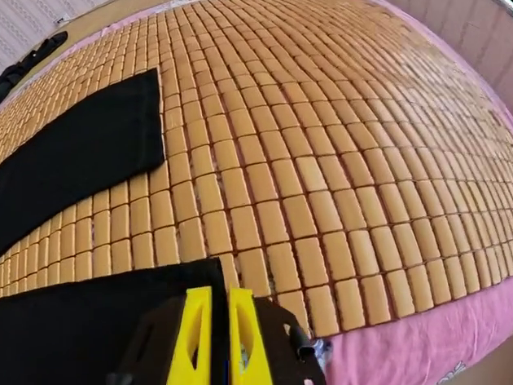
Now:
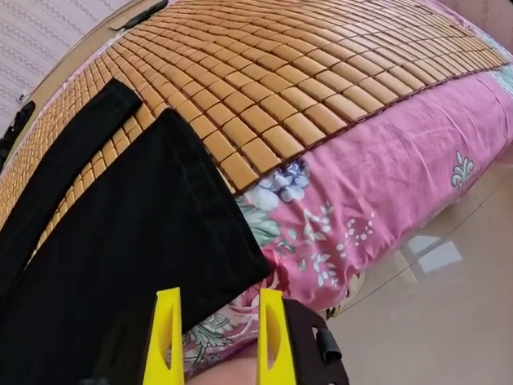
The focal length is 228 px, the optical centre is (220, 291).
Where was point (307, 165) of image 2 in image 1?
[331, 351]
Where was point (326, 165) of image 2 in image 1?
[347, 360]
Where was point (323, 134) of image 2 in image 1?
[363, 323]
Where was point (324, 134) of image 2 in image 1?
[364, 323]
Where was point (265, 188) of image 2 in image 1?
hidden
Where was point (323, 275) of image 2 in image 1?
out of view
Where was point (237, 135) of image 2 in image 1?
[279, 273]
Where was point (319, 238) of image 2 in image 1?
out of view
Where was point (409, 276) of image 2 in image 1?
hidden
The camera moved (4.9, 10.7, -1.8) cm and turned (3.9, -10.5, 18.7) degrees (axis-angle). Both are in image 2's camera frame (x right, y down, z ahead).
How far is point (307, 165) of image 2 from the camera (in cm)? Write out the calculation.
Match in image 1: (331, 351)
Lens distortion: too large to triangulate
Depth by eye ≈ 14.0 cm
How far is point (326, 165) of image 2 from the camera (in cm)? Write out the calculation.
Match in image 1: (347, 360)
Lens distortion: too large to triangulate
Depth by eye ≈ 13.5 cm
